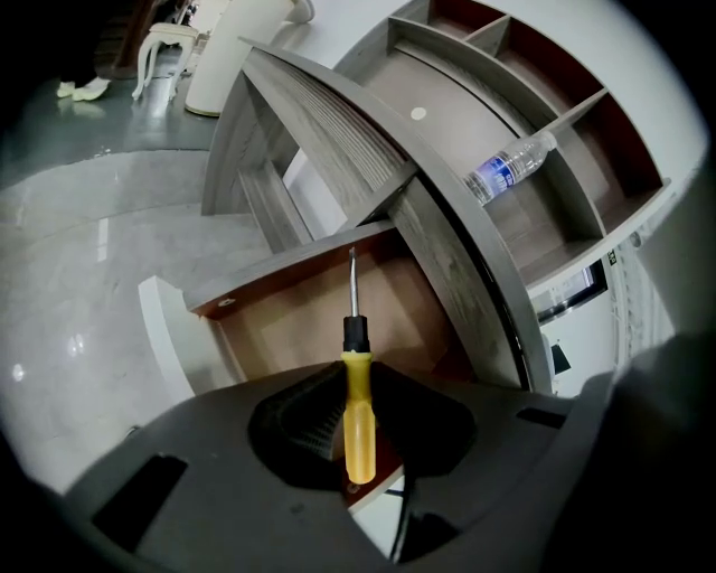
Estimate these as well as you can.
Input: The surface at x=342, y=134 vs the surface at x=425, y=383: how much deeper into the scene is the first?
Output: 2.7in
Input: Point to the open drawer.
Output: x=318, y=326
